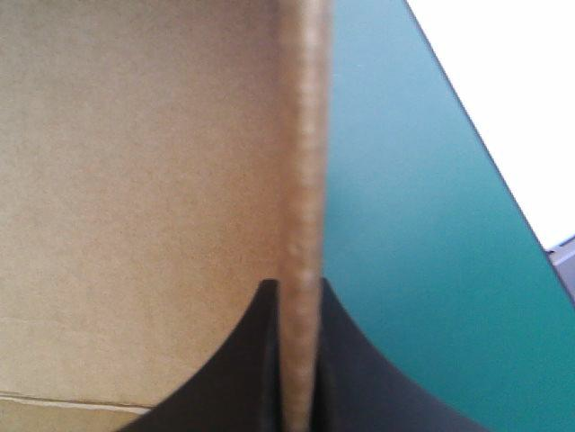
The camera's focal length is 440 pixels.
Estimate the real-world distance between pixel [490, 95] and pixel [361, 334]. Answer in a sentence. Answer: The distance from pixel [490, 95] to pixel [361, 334] is 7 in.
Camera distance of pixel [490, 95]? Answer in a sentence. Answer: The camera's distance to pixel [490, 95] comes out to 9 in.
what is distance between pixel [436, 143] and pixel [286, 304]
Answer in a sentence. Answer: Between pixel [436, 143] and pixel [286, 304], the distance is 6 in.
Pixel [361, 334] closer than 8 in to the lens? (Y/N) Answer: Y
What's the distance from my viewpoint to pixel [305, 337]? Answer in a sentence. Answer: Pixel [305, 337] has a depth from the camera of 4 in.
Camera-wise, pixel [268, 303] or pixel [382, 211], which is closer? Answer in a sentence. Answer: Between pixel [382, 211] and pixel [268, 303], the nearer to the camera turns out to be pixel [268, 303].
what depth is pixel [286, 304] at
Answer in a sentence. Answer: From where the picture was taken, pixel [286, 304] is about 4 in away.
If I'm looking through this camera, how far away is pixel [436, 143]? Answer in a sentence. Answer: The depth of pixel [436, 143] is 9 in.
